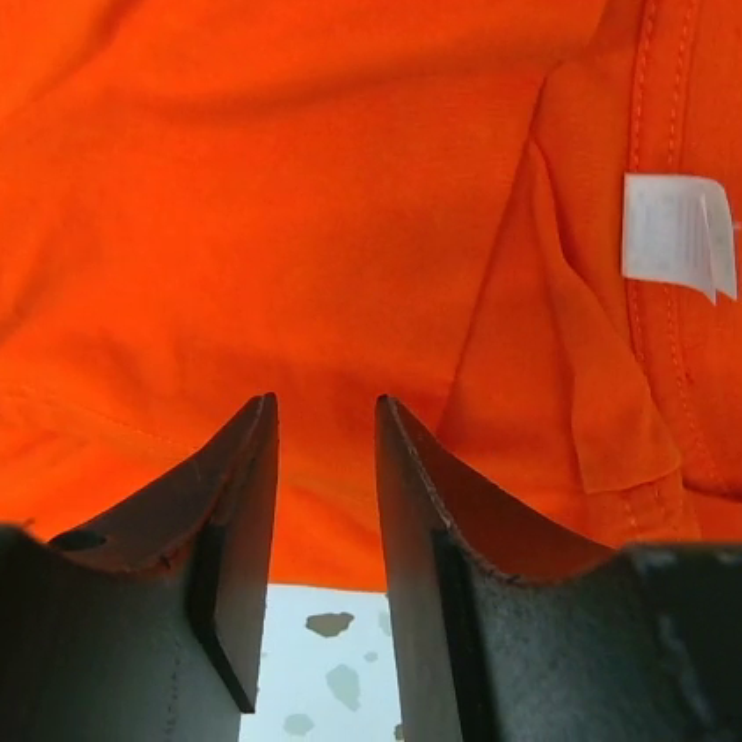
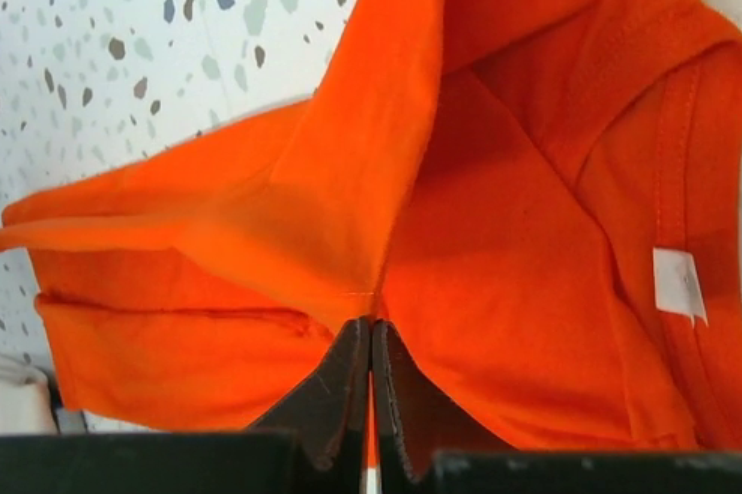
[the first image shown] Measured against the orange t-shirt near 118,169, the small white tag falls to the right in the image.
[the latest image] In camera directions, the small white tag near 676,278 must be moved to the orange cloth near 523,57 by 0.055 m to the left, 0.096 m up and 0.025 m forward.
